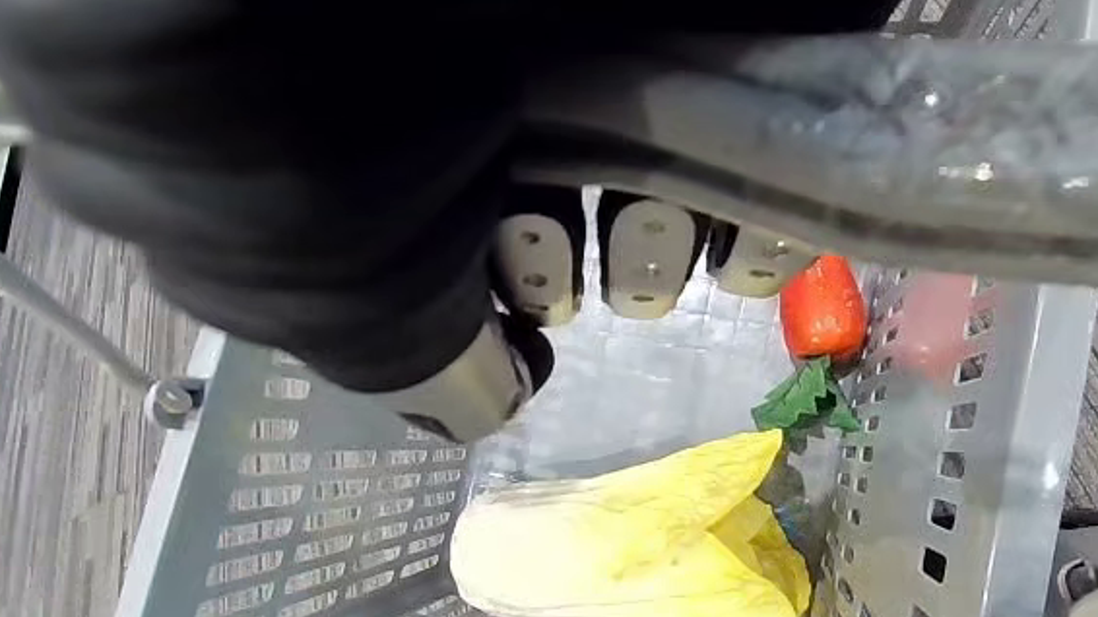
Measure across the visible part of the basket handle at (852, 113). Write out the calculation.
True size ≈ 2.0 cm
Edges: (849, 254), (854, 35)
Size in the image = √((854 - 849)² + (254 - 35)²) = 219 px
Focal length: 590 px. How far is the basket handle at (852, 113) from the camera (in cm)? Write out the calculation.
Depth = focal length · true size / size in the image = 590 · 2.0 / 219 = 5.4 cm
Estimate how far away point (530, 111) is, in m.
0.060
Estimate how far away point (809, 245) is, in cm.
6.1
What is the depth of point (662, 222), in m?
0.086
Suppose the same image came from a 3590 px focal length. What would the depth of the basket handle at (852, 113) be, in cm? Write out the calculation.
Depth = focal length · true size / size in the image = 3590 · 2.0 / 219 = 32.8 cm
